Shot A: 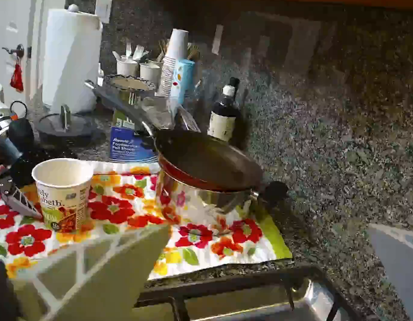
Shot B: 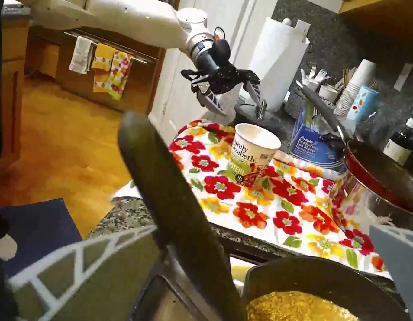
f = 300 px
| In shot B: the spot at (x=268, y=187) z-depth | 57.0 centimetres |
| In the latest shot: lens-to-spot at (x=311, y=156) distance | 68.8 centimetres |
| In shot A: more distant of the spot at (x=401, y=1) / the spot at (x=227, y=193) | the spot at (x=227, y=193) |
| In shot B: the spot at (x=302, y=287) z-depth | 25.0 centimetres |
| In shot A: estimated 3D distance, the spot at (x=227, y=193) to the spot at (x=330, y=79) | 30.0 centimetres |
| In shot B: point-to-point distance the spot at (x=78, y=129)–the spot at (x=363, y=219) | 225.4 centimetres |
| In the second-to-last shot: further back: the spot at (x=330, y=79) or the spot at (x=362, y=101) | the spot at (x=330, y=79) |
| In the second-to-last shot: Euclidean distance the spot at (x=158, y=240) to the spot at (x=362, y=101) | 46.8 centimetres |
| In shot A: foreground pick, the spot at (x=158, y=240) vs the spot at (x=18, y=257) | the spot at (x=158, y=240) |
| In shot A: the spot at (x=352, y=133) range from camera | 48.0 centimetres |
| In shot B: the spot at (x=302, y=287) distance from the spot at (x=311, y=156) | 48.5 centimetres |
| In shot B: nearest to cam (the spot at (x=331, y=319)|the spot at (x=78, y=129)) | the spot at (x=331, y=319) |
